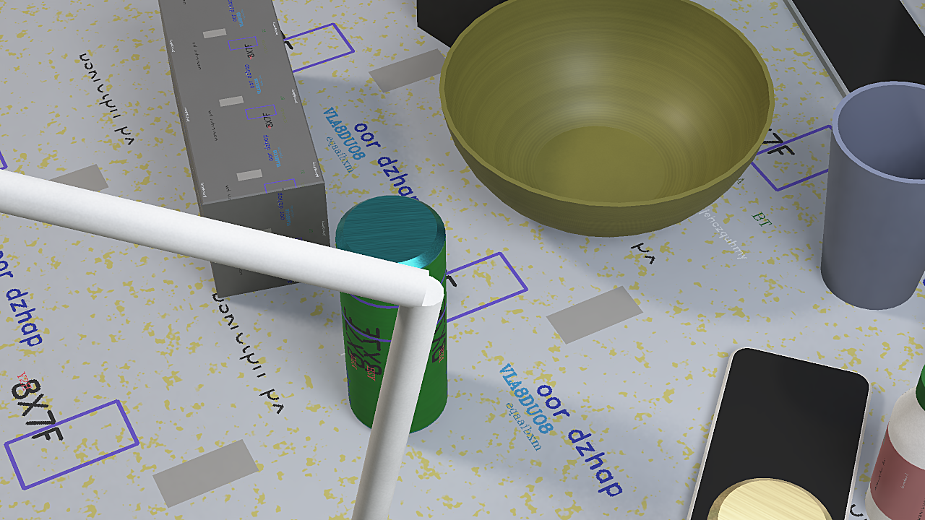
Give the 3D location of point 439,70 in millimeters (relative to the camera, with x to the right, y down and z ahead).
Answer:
(-15, -123, 1073)

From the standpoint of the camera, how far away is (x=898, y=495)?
2.651 ft

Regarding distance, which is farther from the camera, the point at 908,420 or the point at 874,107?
the point at 874,107

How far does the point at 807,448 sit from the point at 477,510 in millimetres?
175

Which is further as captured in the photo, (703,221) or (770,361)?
(703,221)

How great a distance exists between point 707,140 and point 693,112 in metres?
0.024

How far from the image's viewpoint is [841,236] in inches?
35.58

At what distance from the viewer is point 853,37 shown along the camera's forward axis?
1.082m

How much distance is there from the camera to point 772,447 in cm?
86.1

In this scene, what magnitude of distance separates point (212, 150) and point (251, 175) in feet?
0.100

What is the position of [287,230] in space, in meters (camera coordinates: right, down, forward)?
(-0.096, -0.016, 0.915)

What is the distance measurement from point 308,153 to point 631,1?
24.1cm

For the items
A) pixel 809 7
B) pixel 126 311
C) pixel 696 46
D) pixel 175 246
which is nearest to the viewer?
pixel 175 246

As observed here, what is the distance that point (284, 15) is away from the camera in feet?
3.644

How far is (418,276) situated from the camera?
473 millimetres

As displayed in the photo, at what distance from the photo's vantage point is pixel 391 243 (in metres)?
0.787

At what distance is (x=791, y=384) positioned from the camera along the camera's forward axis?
889 mm

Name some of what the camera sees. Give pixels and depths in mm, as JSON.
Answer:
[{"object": "box", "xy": [243, 126], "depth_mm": 924}, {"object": "bowl", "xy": [605, 110], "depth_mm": 1037}]
